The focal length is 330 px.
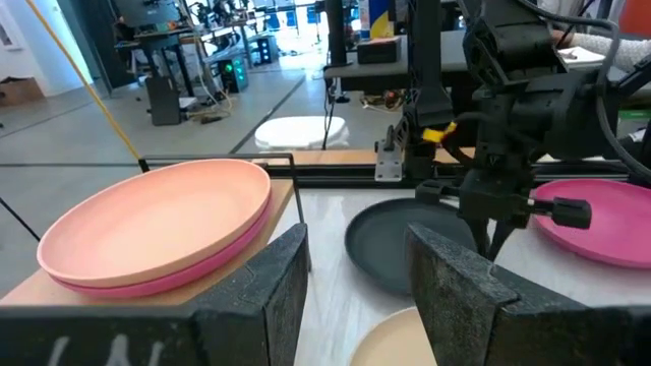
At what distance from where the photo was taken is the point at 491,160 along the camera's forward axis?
343mm

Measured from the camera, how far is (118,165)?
2768 mm

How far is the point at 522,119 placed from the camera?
30.3 centimetres

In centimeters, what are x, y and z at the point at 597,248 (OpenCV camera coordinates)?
(35.6, 8.2, 43.0)

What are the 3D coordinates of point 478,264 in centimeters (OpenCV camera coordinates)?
(3.4, 1.8, 7.4)

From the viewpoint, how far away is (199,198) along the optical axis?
1.115 feet

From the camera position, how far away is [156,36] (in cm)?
345.3

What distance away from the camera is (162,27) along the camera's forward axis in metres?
3.586

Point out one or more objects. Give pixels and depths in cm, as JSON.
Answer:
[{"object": "magenta pink plate", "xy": [220, 253], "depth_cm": 25.2}]

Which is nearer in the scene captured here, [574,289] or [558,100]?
[558,100]

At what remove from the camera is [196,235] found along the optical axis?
28.2 cm

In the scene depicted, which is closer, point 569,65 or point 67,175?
point 569,65

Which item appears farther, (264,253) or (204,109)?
(204,109)

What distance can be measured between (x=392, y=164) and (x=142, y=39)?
374.1cm

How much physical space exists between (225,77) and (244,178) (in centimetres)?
434.7

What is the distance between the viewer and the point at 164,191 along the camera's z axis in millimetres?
347

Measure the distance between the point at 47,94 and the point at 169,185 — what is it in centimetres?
622.1

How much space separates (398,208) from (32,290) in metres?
0.453
